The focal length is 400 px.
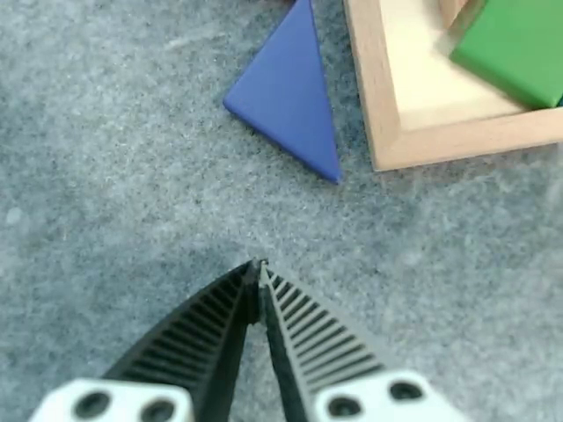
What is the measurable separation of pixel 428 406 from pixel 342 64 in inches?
4.26

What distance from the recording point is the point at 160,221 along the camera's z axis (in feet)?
0.451

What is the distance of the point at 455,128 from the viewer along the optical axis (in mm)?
124

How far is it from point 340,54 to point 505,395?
0.122m

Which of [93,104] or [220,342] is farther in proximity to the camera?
[93,104]

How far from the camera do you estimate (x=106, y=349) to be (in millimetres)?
136

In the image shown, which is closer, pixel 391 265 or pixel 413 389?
pixel 413 389

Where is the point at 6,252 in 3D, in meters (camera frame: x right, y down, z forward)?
(-0.097, 0.015, 0.141)

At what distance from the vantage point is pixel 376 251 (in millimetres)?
130

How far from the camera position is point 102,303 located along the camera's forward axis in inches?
5.39

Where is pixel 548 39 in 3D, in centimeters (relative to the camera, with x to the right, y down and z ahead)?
(8.3, -5.3, 12.3)

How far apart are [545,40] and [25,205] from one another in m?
0.181

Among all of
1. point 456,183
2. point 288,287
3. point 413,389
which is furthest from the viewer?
point 456,183

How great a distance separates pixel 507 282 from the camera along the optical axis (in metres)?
0.125

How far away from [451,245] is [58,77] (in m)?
0.148

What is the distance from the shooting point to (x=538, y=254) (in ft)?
0.409

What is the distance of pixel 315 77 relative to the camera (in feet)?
0.419

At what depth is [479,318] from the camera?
12.5 cm

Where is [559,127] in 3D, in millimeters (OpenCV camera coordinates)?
(85, -26, 121)

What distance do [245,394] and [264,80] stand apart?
0.332 ft

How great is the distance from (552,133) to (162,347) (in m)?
0.126

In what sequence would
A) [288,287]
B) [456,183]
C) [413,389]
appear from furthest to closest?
[456,183] > [288,287] > [413,389]

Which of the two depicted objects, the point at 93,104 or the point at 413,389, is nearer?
the point at 413,389
